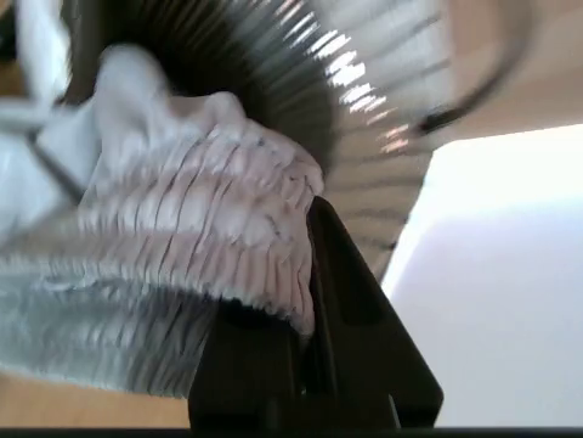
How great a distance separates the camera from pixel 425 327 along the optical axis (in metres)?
0.772

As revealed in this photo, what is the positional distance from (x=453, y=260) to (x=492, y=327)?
0.486 feet

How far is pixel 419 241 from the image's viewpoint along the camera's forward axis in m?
0.869

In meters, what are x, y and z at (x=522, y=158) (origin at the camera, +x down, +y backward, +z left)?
(-0.110, -0.748, -0.420)

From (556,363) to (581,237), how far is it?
19.6cm

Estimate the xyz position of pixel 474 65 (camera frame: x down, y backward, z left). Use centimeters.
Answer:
(-29.8, -78.9, -35.3)

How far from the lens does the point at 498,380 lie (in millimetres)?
642

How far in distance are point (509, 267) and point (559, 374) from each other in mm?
182

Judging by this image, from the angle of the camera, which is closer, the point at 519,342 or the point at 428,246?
the point at 519,342

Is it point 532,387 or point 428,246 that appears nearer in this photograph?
point 532,387

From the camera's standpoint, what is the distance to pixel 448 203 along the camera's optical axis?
0.840 m

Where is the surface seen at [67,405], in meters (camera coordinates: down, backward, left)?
(0.280, -0.559, 0.335)

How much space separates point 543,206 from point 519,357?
255 mm

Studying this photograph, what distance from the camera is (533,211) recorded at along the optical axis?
708mm

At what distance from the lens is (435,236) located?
842 millimetres

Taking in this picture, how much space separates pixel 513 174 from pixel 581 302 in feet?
0.822

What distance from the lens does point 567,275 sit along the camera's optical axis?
0.635m

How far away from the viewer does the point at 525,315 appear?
656 mm

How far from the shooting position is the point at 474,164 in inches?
32.32

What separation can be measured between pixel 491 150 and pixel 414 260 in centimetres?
26.5
